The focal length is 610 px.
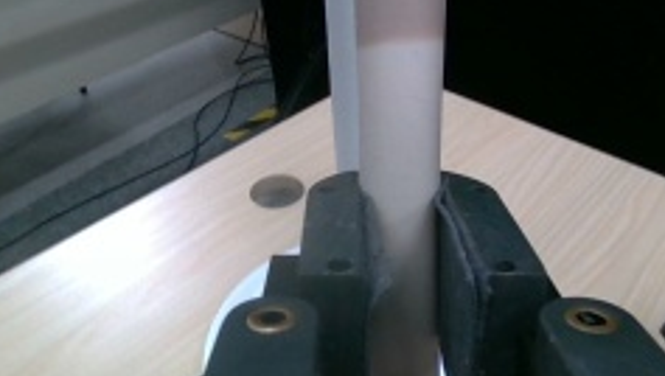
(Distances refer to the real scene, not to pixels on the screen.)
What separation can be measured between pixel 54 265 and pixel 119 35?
1399 millimetres

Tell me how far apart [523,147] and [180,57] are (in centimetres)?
201.7

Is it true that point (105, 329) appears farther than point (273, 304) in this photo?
Yes

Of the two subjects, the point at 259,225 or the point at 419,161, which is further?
the point at 259,225

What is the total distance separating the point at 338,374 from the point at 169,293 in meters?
0.41

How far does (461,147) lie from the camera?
23.57 inches

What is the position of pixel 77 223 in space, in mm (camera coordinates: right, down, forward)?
(-681, 93, 1632)

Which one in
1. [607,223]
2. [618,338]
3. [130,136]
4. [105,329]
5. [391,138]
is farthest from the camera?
[130,136]

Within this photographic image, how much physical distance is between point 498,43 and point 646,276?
40.07 inches

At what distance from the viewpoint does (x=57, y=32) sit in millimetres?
1578

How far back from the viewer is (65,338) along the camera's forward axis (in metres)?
0.43

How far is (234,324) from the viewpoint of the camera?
0.231 feet

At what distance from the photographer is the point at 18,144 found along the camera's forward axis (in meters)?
1.92

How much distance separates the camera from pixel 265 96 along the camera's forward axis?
2.15m

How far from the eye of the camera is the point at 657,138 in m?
1.26

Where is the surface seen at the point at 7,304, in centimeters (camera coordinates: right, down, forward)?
(-24.4, 8.7, 45.8)

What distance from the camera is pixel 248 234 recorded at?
0.51m

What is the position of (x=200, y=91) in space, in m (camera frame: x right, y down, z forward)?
(-0.472, -0.347, 2.190)

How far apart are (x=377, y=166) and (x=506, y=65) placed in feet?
4.56

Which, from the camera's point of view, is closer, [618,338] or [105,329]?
[618,338]

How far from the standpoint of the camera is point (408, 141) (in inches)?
3.76

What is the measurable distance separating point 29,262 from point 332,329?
0.48m

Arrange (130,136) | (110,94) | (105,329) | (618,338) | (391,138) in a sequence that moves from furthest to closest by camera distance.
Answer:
1. (110,94)
2. (130,136)
3. (105,329)
4. (391,138)
5. (618,338)
